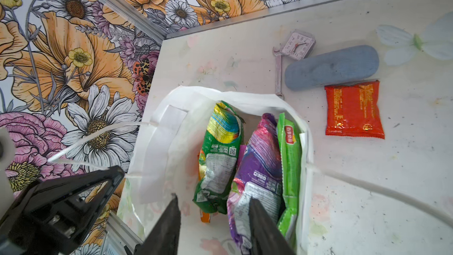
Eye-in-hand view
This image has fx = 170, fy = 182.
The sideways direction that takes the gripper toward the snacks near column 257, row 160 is right.
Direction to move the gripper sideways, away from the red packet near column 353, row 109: left.
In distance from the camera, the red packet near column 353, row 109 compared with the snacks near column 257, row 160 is farther.
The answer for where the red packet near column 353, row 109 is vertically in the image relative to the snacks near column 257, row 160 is up.
